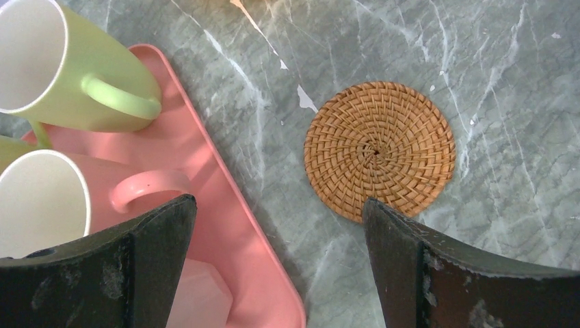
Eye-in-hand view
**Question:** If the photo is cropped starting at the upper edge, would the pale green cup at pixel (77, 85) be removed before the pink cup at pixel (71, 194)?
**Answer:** yes

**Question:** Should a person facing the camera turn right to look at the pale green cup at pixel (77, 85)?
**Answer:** yes

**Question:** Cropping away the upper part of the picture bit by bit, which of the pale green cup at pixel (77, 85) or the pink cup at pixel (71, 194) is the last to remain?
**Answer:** the pink cup

